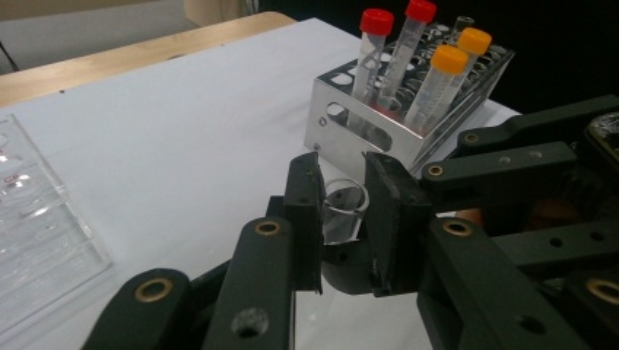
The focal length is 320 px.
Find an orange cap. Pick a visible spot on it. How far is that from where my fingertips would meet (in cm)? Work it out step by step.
Where the fingertips would meet: at (337, 180), depth ≈ 11.2 cm
Orange cap: at (450, 59), depth ≈ 19.7 cm
Forward = object depth - fingertip depth = 19.7 - 11.2 = 8.5 cm
Right of the fingertips ≈ 7.8 cm
Down from the fingertips ≈ -7.4 cm
Total distance = √(forward² + right² + down²) = √(8.5² + 7.8² + (-7.4)²) = 13.7 cm
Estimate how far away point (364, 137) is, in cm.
26.5
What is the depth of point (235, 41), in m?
0.449
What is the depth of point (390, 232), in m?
0.080
